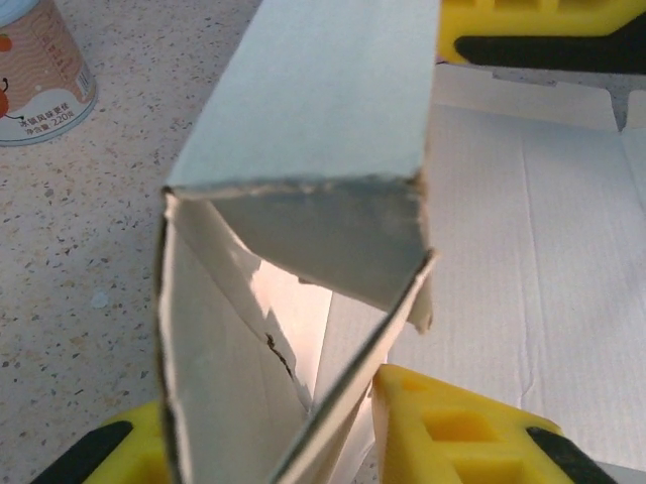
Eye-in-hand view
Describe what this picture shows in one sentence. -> An open, torn cardboard box is held up close to the camera among yellow and black gripper parts, with a can and a flat, open white cardboard piece on a speckled surface behind it.
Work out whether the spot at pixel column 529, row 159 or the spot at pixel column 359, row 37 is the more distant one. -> the spot at pixel column 529, row 159
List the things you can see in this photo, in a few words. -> Cardboard boxes, a can, yellow and black gripper parts, a speckled surface
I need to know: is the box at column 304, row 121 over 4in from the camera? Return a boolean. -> false
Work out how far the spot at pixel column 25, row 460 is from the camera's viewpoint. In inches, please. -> 5.4in
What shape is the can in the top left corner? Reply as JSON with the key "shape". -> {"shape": "cylindrical"}
